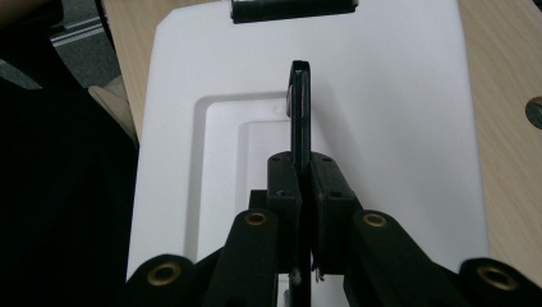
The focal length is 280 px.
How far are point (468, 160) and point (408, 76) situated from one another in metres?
0.044

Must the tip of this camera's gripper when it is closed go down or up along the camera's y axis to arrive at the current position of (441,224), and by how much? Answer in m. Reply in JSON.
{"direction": "down", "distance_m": 0.020}

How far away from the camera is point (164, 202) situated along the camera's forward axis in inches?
5.77

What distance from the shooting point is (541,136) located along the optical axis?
35.4cm

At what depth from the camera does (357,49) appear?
0.444ft

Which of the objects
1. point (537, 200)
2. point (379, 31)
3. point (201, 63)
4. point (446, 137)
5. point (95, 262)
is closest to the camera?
point (446, 137)

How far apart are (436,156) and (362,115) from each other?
3.6 cm

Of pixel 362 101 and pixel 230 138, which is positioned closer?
pixel 362 101

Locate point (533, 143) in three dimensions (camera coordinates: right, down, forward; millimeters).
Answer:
(335, -12, 352)

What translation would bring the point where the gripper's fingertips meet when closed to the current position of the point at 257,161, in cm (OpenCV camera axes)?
(-1.6, -0.2, 3.2)

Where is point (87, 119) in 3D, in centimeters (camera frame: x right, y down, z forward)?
(-28.7, -5.3, 43.3)

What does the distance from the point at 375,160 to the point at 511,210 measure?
13.00 inches

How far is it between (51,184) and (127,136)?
0.458 ft

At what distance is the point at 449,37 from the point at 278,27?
8.2 centimetres

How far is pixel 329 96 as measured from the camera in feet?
0.450

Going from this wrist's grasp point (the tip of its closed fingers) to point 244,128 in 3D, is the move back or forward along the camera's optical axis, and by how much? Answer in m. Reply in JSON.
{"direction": "forward", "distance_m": 0.039}

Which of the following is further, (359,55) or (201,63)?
(201,63)

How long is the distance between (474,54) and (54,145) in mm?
602

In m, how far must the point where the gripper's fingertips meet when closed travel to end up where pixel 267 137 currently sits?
0.037

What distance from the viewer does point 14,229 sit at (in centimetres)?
32.7

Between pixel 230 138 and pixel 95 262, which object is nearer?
pixel 230 138

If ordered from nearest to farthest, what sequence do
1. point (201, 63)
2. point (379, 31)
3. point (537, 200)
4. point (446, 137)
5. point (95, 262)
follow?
point (446, 137) < point (379, 31) < point (201, 63) < point (537, 200) < point (95, 262)

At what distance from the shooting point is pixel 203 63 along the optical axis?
0.159 metres

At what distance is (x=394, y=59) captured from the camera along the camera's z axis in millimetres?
129

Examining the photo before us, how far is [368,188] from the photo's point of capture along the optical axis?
0.119 m

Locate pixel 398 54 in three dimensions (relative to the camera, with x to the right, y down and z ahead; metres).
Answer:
(0.059, -0.046, 0.128)

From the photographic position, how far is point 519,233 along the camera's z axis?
1.069 feet
